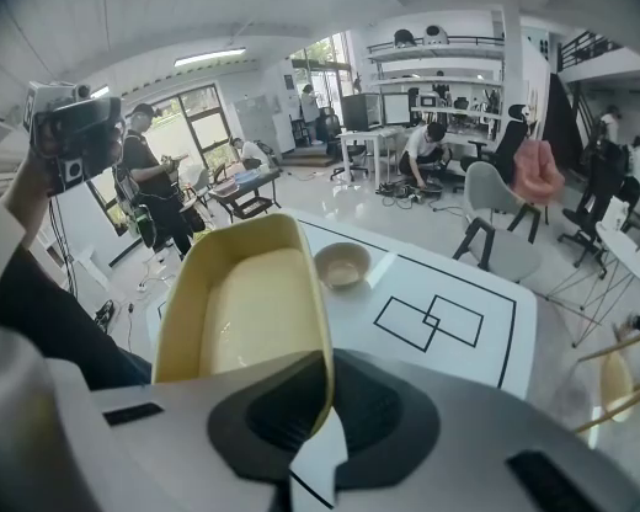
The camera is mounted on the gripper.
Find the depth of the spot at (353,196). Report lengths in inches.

96.0 in

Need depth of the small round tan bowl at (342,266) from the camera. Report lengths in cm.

40.5 cm

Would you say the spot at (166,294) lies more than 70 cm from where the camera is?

No

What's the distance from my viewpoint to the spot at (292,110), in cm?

473.7 cm

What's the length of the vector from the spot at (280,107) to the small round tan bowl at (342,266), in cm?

596.3 cm

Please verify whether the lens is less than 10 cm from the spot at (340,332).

No

